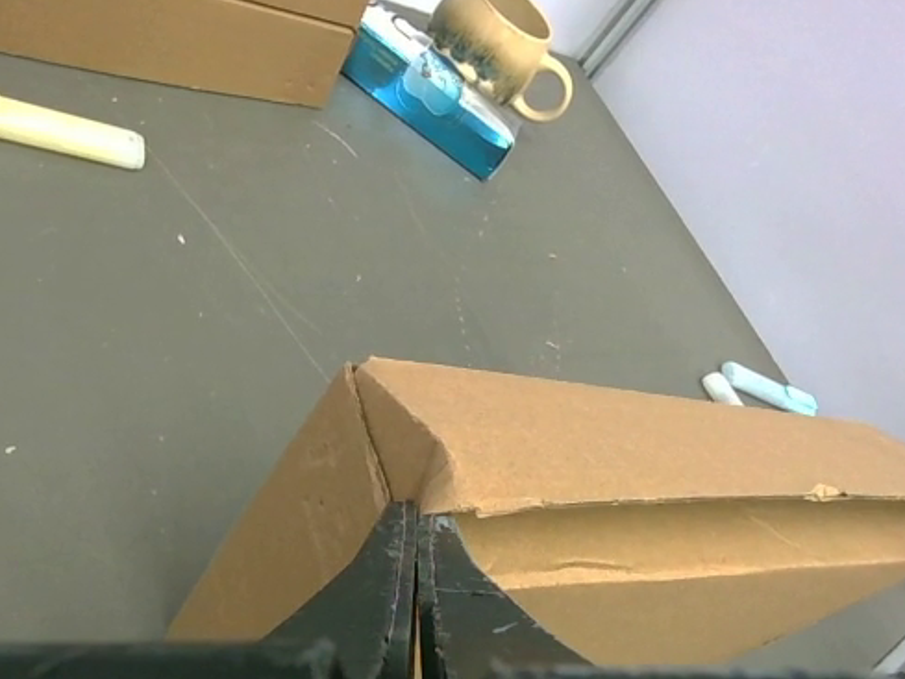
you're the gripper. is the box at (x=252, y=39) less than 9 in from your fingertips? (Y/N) N
